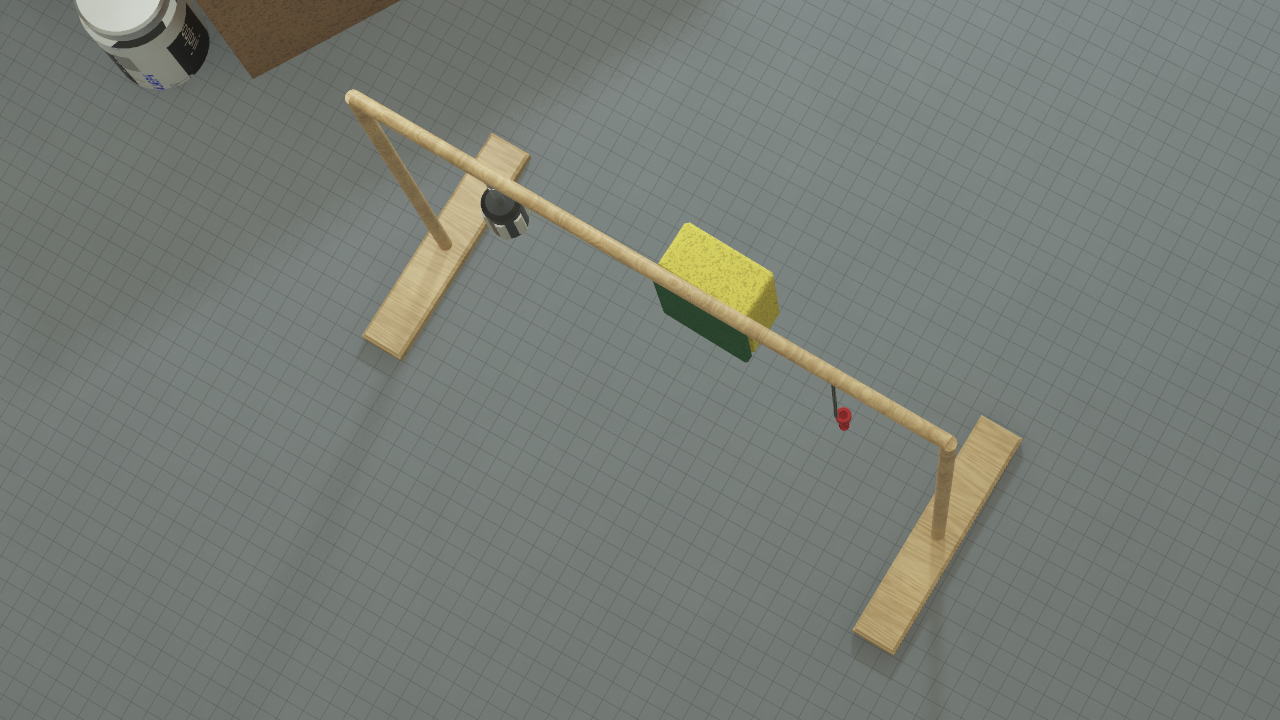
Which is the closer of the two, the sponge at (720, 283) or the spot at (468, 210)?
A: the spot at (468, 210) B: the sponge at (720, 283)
B
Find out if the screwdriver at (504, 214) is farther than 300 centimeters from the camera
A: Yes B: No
B
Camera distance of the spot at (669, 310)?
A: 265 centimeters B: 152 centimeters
B
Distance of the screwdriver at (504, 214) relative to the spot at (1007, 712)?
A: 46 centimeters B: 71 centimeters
A
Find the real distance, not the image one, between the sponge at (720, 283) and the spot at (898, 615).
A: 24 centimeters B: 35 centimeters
B
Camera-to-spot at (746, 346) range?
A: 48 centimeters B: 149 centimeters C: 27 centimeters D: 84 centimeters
B
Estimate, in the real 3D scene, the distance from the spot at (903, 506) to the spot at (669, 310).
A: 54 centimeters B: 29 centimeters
B
